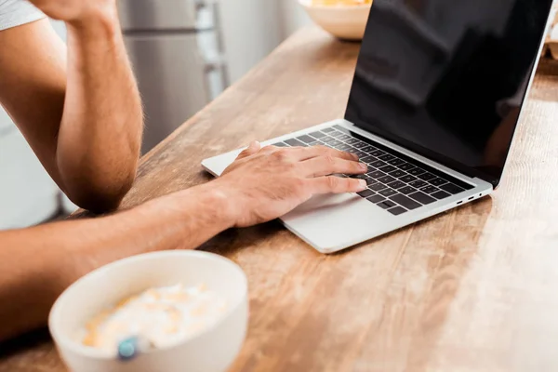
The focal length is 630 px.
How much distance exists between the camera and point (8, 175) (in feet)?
7.94

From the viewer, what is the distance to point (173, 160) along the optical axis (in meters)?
1.01

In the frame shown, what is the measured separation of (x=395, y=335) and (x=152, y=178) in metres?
0.51

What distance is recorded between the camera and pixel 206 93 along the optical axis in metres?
2.53

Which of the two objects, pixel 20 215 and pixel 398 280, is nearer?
pixel 398 280

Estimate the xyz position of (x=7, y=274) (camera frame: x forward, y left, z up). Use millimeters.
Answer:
(597, 256, -84)

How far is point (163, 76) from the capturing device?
2523 mm

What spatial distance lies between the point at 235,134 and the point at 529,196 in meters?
0.51

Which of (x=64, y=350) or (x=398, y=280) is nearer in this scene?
(x=64, y=350)

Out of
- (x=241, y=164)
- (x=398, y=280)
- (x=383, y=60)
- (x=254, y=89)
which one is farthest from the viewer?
(x=254, y=89)

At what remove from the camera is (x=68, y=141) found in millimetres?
934

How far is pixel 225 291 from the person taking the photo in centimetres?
50

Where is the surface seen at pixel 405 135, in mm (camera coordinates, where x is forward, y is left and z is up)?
(944, -188, 76)

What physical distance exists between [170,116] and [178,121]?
35mm

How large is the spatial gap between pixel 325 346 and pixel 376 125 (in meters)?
0.51

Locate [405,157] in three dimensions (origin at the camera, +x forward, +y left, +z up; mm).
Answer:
(904, -181, 41)

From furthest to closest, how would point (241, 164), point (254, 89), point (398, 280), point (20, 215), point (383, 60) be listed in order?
point (20, 215), point (254, 89), point (383, 60), point (241, 164), point (398, 280)

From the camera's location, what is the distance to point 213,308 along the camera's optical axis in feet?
1.60

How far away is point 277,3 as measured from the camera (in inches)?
97.5

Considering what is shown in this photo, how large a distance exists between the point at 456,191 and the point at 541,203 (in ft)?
0.35

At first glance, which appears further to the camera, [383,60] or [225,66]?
[225,66]

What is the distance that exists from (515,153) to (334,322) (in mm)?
498

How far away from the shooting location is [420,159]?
2.92 ft
